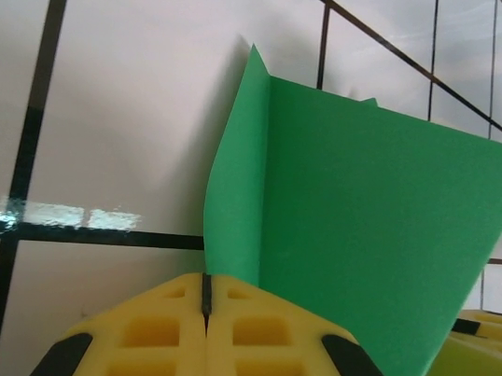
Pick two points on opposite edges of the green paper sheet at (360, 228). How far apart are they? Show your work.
Actual span: about 7.3 cm
Endpoints: (212, 170), (477, 274)
Span in pixels = sqrt((477 - 212)^2 + (274 - 170)^2) = 285 px
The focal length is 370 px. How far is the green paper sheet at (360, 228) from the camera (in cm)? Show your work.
Distance from the camera = focal length * actual span / span in pixels = 370 * 7.3 / 285 = 9.5 cm
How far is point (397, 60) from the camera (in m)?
0.18
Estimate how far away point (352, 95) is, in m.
0.16
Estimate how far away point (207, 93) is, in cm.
11.3
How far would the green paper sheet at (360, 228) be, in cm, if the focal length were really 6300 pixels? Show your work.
Distance from the camera = focal length * actual span / span in pixels = 6300 * 7.3 / 285 = 161.4 cm
